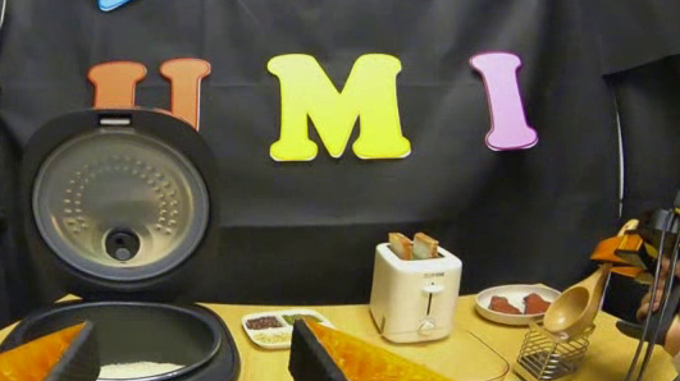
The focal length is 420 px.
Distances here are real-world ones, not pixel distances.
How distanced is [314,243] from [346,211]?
112mm

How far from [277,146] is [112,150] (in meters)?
0.580

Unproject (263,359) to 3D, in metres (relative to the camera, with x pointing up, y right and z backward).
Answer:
(-0.300, -0.099, -0.580)

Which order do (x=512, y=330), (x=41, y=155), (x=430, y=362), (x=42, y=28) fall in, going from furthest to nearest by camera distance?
(x=42, y=28)
(x=512, y=330)
(x=430, y=362)
(x=41, y=155)

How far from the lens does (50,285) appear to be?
2.702 ft

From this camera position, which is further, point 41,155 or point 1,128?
point 1,128

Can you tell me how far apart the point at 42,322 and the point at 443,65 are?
1.020 metres

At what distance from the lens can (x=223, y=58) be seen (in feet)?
2.949

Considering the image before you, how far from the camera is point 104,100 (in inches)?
32.83

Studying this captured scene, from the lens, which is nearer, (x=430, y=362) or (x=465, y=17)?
(x=430, y=362)

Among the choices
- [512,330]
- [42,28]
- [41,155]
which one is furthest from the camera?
[42,28]

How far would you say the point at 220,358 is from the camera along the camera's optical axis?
0.318 m

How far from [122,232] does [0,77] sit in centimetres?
79.3

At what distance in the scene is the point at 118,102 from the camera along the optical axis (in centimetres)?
84.2

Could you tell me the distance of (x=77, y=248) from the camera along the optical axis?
0.377 metres

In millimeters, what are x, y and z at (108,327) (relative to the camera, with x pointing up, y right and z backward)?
(-176, -232, -362)

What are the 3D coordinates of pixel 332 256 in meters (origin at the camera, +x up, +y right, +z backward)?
(-0.175, -0.013, -0.957)

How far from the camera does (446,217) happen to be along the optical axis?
99.8 centimetres

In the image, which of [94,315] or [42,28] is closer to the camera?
[94,315]

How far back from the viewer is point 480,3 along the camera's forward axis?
38.63 inches

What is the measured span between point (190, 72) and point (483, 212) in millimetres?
823

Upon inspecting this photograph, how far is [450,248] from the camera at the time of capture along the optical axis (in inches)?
39.36

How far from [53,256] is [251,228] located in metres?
0.564
